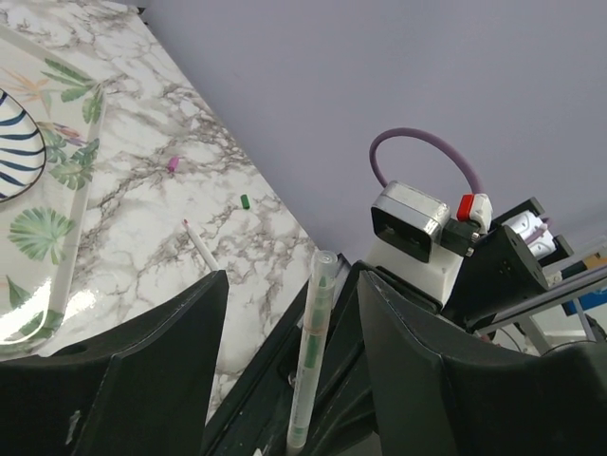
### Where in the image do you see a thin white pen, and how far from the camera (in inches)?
x=197, y=243, 23.1 inches

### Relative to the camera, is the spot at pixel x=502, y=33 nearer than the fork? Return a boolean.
No fork in this image.

